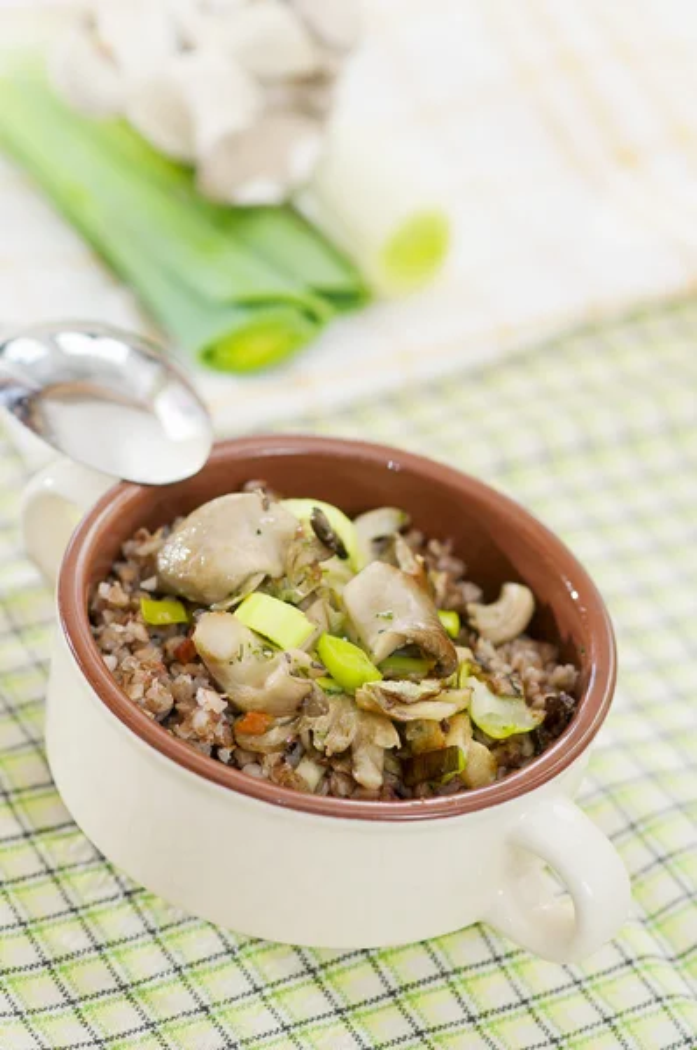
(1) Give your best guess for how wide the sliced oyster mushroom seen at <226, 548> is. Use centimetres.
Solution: Something like 2.1 centimetres.
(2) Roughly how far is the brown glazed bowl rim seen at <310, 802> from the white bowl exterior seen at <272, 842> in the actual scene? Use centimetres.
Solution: It comes to 1.4 centimetres.
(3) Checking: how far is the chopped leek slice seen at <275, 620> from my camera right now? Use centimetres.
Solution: 46.7 centimetres from the camera.
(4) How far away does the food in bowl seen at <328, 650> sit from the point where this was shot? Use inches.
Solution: 18.4 inches, roughly.
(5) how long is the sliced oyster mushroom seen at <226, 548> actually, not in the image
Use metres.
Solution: Somewhere around 0.033 metres.
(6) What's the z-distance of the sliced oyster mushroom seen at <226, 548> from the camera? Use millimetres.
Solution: Somewhere near 476 millimetres.
